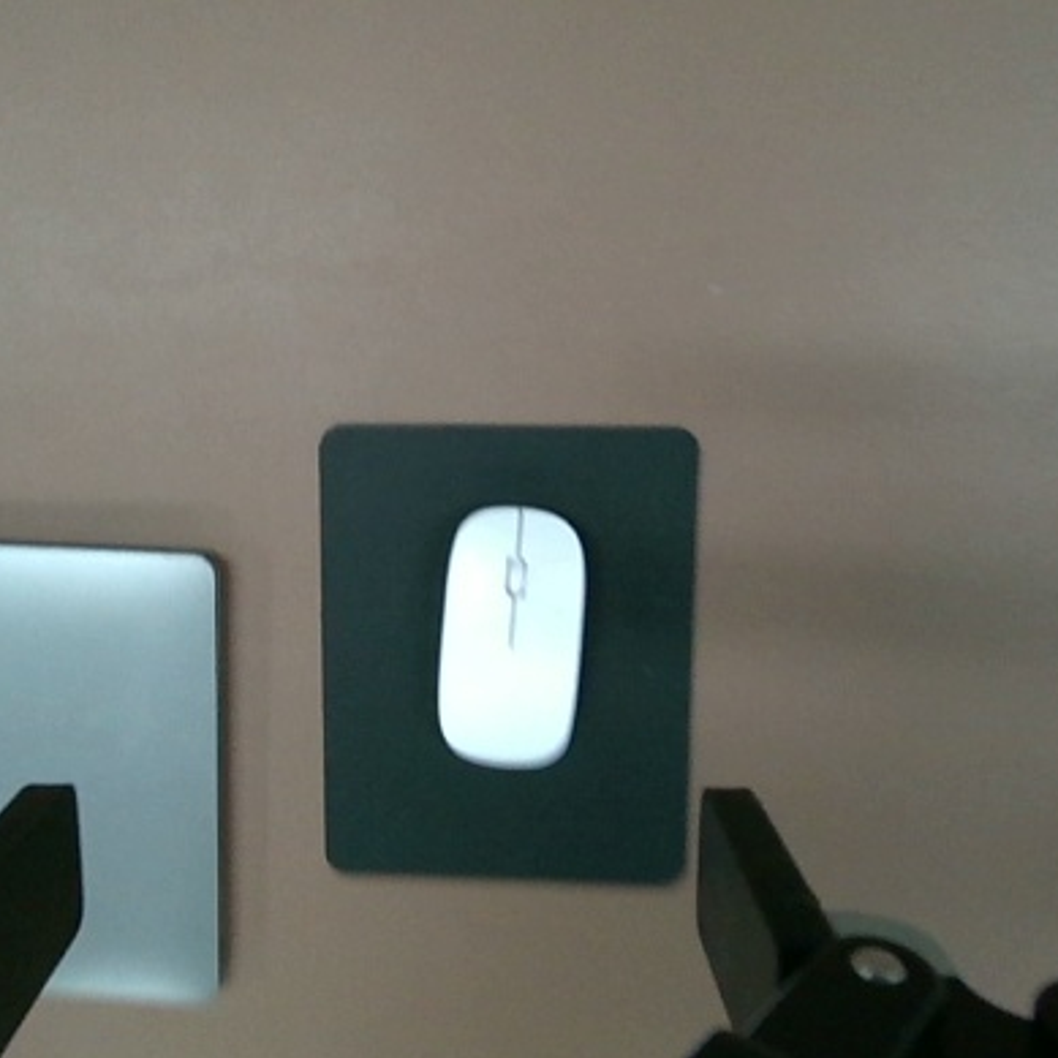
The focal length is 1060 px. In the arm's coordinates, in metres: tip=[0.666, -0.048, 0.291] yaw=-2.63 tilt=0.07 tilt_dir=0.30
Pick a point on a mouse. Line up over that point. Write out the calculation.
Mouse: pixel (515, 569)
Where the gripper would land: (474, 543)
Error right in the picture ≈ 0.017 m
Error up in the picture ≈ -0.011 m
Picture right, in the arm's axes = (cos(yaw), sin(yaw)) = (cos(-2.63), sin(-2.63)) = (-0.872, -0.490)
Picture up, in the arm's axes = (-sin(yaw), cos(yaw)) = (0.490, -0.872)
Move = error right · picture right + error up · picture up = 0.017 · (-0.872, -0.490) + (-0.011) · (0.490, -0.872) = (-0.020, 0.001) m
Target = tip + move = (0.666, -0.048) + (-0.020, 0.001) = (0.646, -0.047) m
Length of the move = √((-0.020)² + 0.001²) = 0.02002 m
Lined up to begin with (within 0.02 m)? 0.02002 ≥ 0.02, so no
